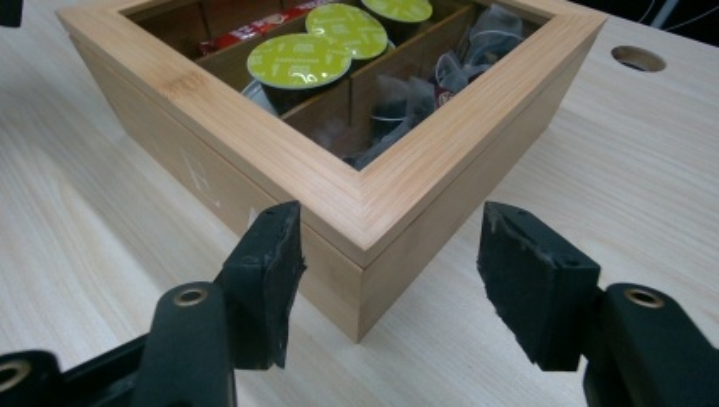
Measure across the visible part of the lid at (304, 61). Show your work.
Physical size ≈ 5.2 cm
Edge pixels: (248, 61), (350, 61)
Size in pixels = 350 - 248 = 102 px
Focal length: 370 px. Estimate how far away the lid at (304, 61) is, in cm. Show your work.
Depth = focal length · physical size / size in pixels = 370 · 5.2 / 102 = 18.9 cm
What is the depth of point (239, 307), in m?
0.07
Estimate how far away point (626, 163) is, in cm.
26.7
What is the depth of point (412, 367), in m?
0.17
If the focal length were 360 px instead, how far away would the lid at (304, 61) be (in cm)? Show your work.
Depth = focal length · physical size / size in pixels = 360 · 5.2 / 102 = 18.4 cm
